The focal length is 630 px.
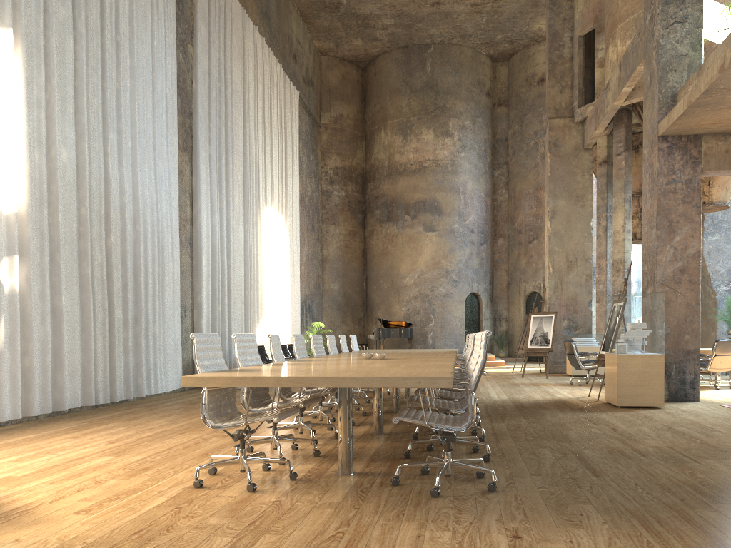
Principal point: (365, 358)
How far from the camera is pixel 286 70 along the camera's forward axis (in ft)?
62.0

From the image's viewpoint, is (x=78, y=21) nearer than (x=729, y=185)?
Yes

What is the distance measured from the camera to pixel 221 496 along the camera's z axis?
3913 mm

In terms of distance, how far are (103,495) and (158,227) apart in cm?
737

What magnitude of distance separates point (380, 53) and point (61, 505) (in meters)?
23.3

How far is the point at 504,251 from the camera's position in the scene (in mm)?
24422

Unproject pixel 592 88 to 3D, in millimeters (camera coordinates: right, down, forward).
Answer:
(6159, -7316, 16994)

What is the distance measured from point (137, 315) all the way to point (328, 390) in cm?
503

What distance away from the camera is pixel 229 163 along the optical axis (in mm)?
13606

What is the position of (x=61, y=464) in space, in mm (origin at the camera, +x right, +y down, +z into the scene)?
(-2390, 835, 4936)

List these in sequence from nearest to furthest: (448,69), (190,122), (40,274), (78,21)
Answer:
(40,274) < (78,21) < (190,122) < (448,69)

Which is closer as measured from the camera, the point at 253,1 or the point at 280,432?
the point at 280,432

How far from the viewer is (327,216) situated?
78.0 ft

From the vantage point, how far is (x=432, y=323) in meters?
23.0

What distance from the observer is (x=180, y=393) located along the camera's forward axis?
11.3 meters

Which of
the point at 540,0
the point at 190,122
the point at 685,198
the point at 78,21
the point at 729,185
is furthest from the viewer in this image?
the point at 540,0

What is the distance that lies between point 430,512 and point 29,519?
2.21m

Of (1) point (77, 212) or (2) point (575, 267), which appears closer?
(1) point (77, 212)

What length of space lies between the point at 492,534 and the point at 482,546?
186 mm

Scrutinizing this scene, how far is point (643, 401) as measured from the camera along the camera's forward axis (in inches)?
329

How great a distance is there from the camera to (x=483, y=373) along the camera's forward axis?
3930 mm

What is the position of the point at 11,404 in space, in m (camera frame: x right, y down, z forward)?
(-3.97, 0.51, 7.05)

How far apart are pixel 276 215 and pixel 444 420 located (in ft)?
46.5
